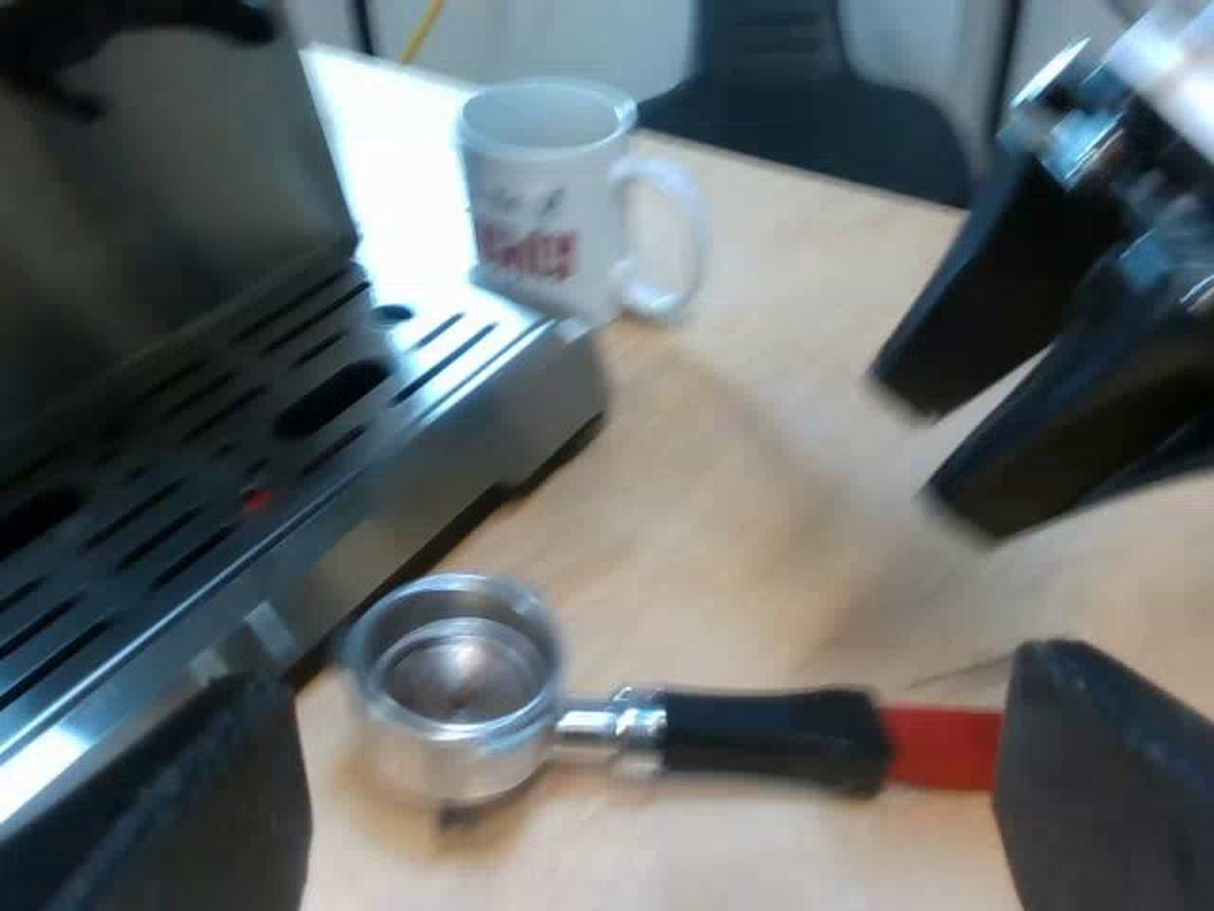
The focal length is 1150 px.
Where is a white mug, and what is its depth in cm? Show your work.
Position in the image: (551, 169)
Edge pixels: (471, 209), (696, 191)
Size in the image = sqrt((696 - 471)^2 + (209 - 191)^2) = 226 px
Actual size: about 10.2 cm
Distance = focal length * actual size / size in the image = 1150 * 10.2 / 226 = 51.9 cm
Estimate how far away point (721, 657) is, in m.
0.400
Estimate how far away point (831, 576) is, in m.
0.430
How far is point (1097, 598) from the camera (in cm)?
42.1
